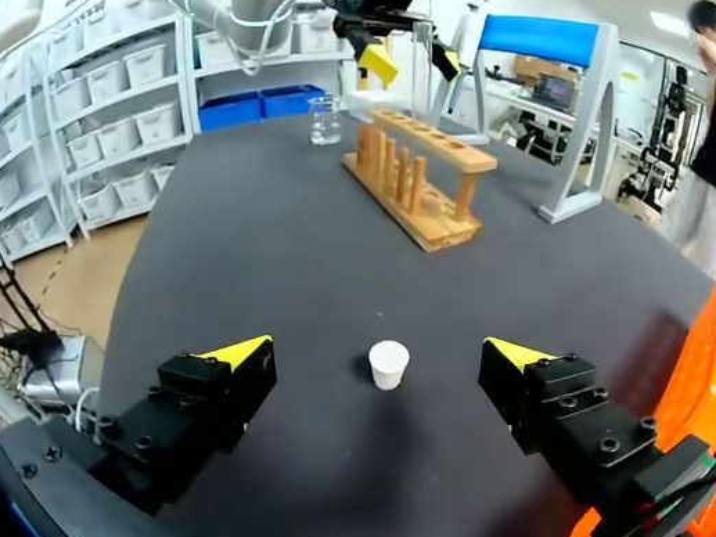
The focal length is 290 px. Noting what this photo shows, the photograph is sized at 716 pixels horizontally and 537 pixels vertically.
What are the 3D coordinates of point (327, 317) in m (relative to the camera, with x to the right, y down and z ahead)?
(-0.022, 0.036, 0.211)

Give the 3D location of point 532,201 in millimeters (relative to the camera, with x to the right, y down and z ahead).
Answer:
(238, -88, 342)

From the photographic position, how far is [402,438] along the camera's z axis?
141mm

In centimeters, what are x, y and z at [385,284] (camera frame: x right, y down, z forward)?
(2.2, 1.3, 23.6)

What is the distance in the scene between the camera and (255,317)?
0.689ft

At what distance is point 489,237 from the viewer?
11.05 inches

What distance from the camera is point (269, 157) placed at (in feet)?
1.54

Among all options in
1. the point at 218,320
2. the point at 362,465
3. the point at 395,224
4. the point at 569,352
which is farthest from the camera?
the point at 395,224

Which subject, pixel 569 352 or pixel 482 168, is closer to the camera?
pixel 569 352

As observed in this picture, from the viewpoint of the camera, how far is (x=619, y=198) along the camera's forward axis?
2056 millimetres

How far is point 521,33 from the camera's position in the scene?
0.27m

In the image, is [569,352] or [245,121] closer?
[569,352]

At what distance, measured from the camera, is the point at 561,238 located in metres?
0.27

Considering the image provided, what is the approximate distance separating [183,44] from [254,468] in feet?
6.65

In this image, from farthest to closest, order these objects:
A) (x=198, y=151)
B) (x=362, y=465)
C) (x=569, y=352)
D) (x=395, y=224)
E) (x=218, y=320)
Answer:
(x=198, y=151) > (x=395, y=224) > (x=218, y=320) > (x=569, y=352) > (x=362, y=465)

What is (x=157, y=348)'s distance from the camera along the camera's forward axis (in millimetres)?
181

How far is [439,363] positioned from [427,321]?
0.04 meters

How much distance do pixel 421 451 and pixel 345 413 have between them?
4.9cm

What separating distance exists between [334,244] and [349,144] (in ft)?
1.02

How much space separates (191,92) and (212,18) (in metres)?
1.46

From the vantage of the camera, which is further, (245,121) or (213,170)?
(245,121)

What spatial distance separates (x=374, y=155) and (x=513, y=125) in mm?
3108

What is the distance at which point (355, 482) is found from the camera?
123 millimetres
